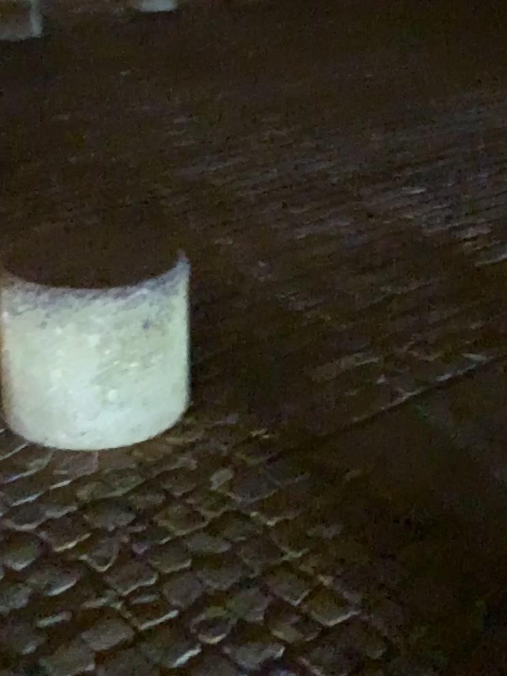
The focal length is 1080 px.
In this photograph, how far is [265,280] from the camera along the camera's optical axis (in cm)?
358

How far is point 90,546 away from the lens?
2264 millimetres

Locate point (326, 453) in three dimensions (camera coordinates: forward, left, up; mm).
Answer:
(2616, -175, -280)

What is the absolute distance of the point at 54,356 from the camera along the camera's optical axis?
2.49m

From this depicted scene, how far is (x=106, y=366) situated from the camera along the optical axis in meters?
2.52

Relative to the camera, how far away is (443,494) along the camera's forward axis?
247 cm

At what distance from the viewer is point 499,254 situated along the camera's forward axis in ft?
12.6

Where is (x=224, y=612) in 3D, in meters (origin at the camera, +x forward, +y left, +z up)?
(2.08, 0.06, -0.53)

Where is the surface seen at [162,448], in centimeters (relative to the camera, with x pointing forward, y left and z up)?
(262, 22, -27)

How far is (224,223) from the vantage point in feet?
13.4

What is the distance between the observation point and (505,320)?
3331 mm

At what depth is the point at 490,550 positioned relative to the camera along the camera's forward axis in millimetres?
2275
